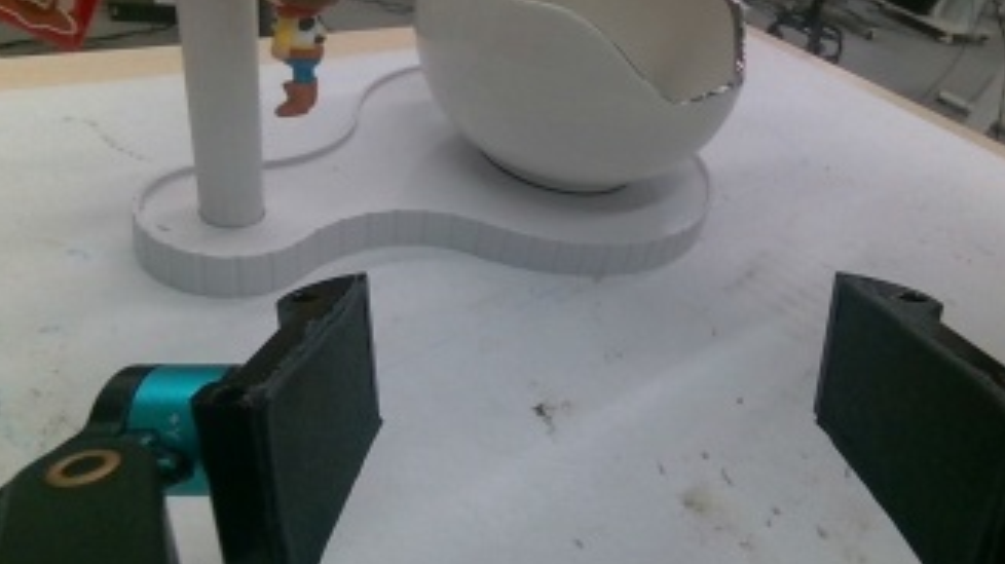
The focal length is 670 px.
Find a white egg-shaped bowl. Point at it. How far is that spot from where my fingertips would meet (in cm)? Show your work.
Where the fingertips would meet: pixel (597, 355), depth ≈ 11.4 cm
White egg-shaped bowl: pixel (581, 41), depth ≈ 21.7 cm
Forward = object depth - fingertip depth = 21.7 - 11.4 = 10.3 cm
Right of the fingertips ≈ 0.4 cm
Down from the fingertips ≈ -9.5 cm
Distance = √(forward² + right² + down²) = √(10.3² + 0.4² + (-9.5)²) = 14.0 cm
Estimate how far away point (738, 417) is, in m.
0.225
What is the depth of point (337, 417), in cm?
8.8
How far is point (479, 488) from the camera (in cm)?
18.0
